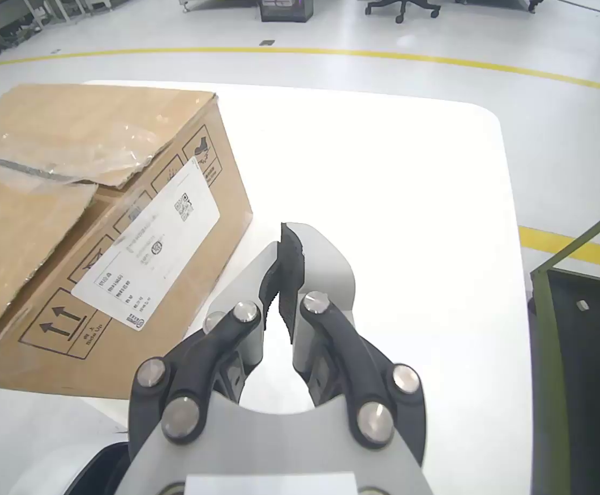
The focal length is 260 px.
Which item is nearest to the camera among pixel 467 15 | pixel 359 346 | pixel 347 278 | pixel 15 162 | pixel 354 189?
pixel 359 346

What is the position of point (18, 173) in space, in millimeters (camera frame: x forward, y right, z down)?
(170, -213, -56)

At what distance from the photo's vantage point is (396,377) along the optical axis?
70 mm

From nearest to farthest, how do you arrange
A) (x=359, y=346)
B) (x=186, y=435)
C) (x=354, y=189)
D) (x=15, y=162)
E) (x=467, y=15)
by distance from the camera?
(x=186, y=435) < (x=359, y=346) < (x=15, y=162) < (x=354, y=189) < (x=467, y=15)

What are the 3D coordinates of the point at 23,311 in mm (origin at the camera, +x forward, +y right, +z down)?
(122, -148, 35)

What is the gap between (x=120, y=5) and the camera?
10.541ft

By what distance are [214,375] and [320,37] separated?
2.59 metres

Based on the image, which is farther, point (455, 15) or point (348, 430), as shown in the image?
point (455, 15)

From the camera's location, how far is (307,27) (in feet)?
7.00

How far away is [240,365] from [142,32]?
12.165 ft

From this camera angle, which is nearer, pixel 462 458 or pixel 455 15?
pixel 462 458

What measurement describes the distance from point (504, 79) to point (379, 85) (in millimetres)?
776

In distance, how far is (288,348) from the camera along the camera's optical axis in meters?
0.25

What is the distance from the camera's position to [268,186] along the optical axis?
369 millimetres

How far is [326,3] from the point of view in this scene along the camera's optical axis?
2416 mm

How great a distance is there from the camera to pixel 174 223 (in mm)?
207

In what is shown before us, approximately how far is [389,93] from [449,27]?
118.0 centimetres

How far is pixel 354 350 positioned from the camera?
0.245 feet

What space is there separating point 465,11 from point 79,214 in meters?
3.32

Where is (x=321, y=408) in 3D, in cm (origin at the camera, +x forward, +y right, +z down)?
(6.2, 0.5, 3.9)

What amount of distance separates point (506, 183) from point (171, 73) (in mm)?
2382

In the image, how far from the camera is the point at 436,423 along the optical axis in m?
0.21

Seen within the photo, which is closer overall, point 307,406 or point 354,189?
point 307,406
